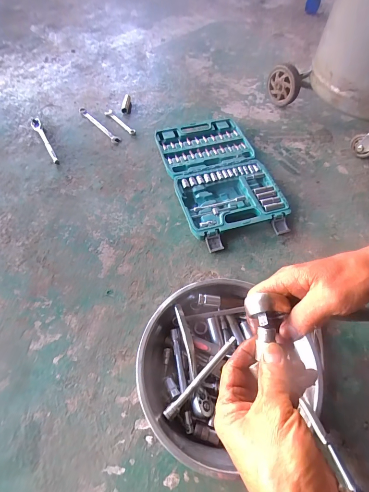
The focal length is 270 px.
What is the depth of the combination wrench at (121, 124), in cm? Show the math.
Opposite edges: (106, 111), (135, 134)
Physical span parallel to the image plane ≈ 11.2 cm
Apparent span = sqrt((135 - 106)^2 + (134 - 111)^2) = 37 px
Depth = focal length * physical span / apparent span = 270 * 11.2 / 37 = 81.7 cm
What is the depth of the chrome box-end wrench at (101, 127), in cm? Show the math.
Opposite edges: (80, 108), (119, 143)
Physical span parallel to the image plane ≈ 15.7 cm
Apparent span = sqrt((119 - 80)^2 + (143 - 108)^2) = 52 px
Depth = focal length * physical span / apparent span = 270 * 15.7 / 52 = 81.5 cm
